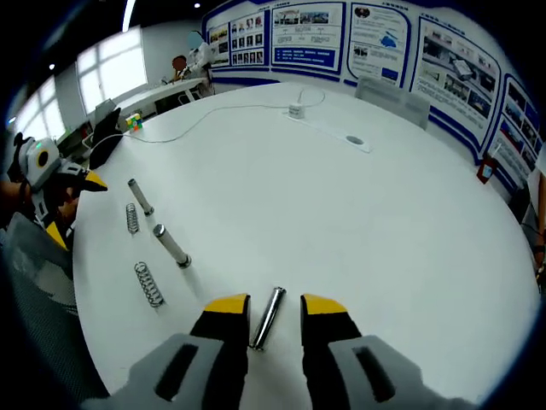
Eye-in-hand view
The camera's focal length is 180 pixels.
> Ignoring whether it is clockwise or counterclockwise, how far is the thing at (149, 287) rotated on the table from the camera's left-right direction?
Around 44 deg.
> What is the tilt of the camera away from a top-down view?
Around 43 deg.
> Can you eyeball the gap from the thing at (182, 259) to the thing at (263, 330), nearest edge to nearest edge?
Around 88 mm.
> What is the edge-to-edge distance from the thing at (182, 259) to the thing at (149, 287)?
Around 35 mm.
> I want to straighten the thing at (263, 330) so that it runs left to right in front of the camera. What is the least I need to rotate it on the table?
Around 70 deg.
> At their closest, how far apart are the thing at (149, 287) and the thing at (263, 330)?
Around 91 mm.
